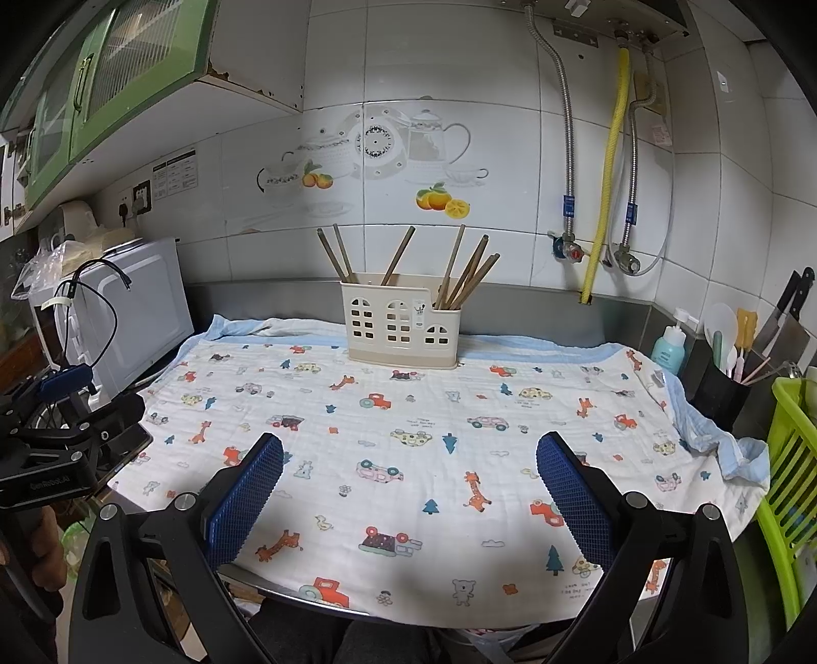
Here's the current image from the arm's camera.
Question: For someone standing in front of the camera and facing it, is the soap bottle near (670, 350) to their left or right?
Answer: Left.

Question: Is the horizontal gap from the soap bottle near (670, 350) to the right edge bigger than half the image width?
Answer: No.

